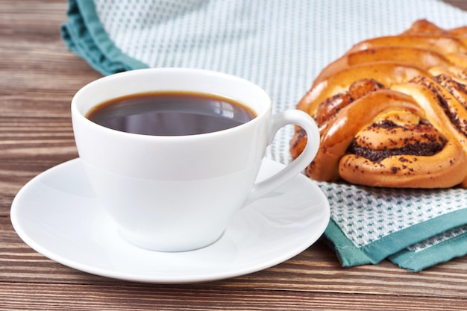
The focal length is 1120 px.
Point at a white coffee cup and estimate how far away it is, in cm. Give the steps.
Location: (181, 166)
Opposite edges: (85, 166), (318, 146)
Size in the image = sqrt((318 - 85)^2 + (166 - 146)^2) = 234 px
Real size: about 9.9 cm
Distance = focal length * real size / size in the image = 1120 * 9.9 / 234 = 47.4 cm
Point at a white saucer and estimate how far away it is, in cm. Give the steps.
Location: (110, 255)
Opposite edges: (13, 226), (320, 235)
Size in the image = sqrt((320 - 13)^2 + (235 - 226)^2) = 307 px
Real size: about 13.5 cm
Distance = focal length * real size / size in the image = 1120 * 13.5 / 307 = 49.3 cm
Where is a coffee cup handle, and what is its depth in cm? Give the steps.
Location: (295, 162)
Opposite edges: (245, 205), (307, 114)
Size in the image = sqrt((307 - 245)^2 + (205 - 114)^2) = 110 px
Real size: about 4.9 cm
Distance = focal length * real size / size in the image = 1120 * 4.9 / 110 = 49.9 cm
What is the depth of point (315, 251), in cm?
51.3
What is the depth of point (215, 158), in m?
0.466
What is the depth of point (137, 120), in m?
0.495
